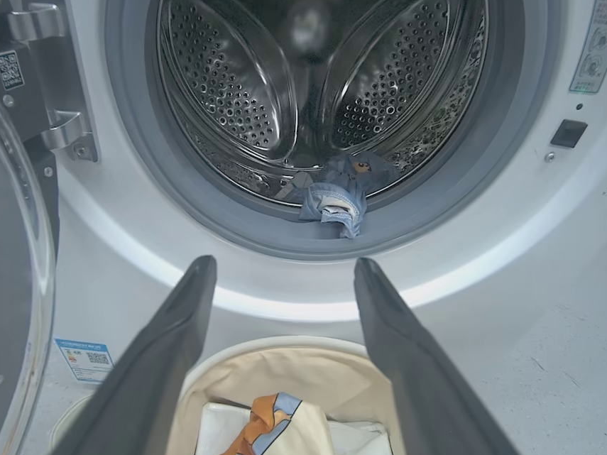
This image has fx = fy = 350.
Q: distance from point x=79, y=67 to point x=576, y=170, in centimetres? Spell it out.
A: Forty-one centimetres
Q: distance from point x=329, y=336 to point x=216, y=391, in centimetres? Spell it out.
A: Fifteen centimetres
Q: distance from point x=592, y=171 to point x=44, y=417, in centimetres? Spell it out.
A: Seventy-four centimetres
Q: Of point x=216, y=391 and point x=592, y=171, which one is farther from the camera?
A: Point x=216, y=391
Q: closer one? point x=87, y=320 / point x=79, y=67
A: Point x=79, y=67
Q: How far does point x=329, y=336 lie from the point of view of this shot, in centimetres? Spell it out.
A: Forty-three centimetres
